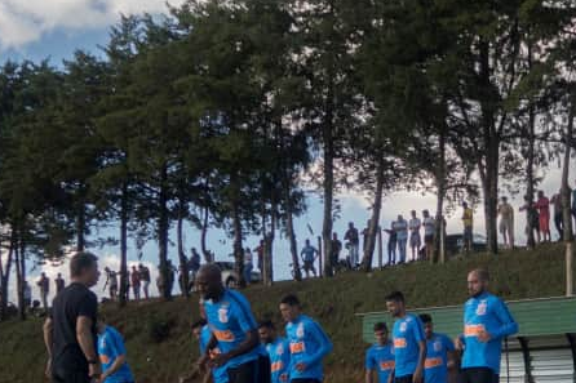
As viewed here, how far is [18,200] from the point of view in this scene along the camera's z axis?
50.3m

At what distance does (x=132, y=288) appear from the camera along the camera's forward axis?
54.4 metres

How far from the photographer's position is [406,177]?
4434 centimetres

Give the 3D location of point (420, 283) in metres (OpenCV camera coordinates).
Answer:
(4.30, 2.97, 39.22)

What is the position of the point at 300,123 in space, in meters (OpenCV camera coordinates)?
(0.47, -2.48, 44.70)

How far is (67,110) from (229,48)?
1020cm

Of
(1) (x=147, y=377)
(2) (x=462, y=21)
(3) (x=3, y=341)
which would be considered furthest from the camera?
(3) (x=3, y=341)

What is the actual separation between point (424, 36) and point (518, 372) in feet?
45.6

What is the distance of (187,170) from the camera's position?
4511 centimetres

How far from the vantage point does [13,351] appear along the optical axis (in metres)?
50.9

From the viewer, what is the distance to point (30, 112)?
54.3 m

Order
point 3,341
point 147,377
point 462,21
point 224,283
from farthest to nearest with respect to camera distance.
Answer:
point 3,341 > point 147,377 > point 462,21 > point 224,283

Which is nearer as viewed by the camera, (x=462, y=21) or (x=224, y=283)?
(x=224, y=283)

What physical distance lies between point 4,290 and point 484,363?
46.8 m

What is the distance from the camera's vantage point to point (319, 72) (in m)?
41.9

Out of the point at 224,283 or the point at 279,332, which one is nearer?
the point at 224,283

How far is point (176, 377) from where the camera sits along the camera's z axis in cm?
4205

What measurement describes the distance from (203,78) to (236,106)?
169 cm

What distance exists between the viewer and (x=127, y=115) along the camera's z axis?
46.1m

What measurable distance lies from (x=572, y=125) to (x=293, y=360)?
25.1 meters

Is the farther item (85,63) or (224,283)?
(85,63)

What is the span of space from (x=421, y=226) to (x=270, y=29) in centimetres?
859

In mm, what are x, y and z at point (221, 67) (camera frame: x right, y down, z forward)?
(-2266, -4291, 43284)
